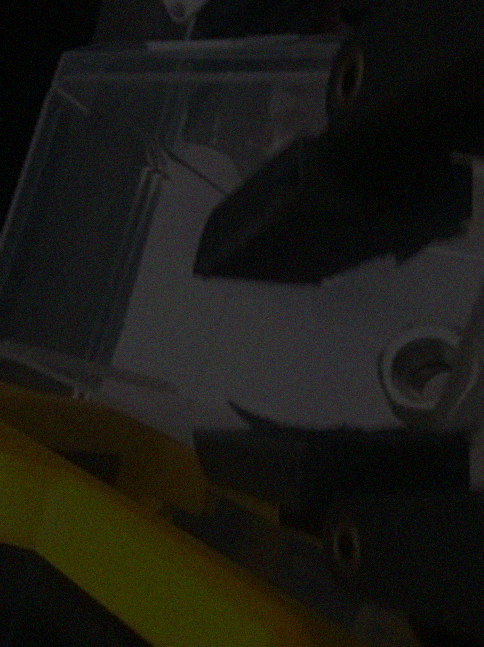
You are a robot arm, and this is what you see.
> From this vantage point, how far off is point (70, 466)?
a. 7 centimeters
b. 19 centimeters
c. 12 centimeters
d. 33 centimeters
c
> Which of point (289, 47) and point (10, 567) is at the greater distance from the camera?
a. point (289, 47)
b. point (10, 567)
a
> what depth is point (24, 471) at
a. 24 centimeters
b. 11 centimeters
b
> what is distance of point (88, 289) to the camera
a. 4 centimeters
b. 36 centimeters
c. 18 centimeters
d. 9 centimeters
c
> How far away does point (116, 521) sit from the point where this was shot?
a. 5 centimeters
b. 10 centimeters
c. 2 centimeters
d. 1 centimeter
b
